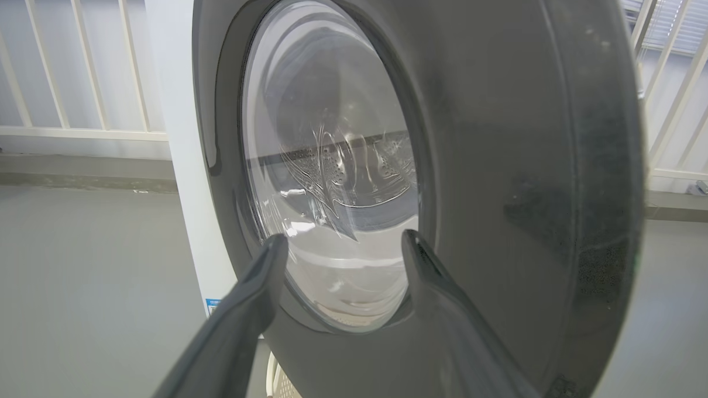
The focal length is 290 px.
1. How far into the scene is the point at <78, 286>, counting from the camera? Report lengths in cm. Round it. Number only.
69
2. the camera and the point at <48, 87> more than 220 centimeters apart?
No
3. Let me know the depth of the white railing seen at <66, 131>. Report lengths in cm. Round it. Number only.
113
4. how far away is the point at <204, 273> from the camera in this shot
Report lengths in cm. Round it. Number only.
52
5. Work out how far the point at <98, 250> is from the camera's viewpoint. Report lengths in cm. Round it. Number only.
82
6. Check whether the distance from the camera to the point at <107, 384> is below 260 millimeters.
No
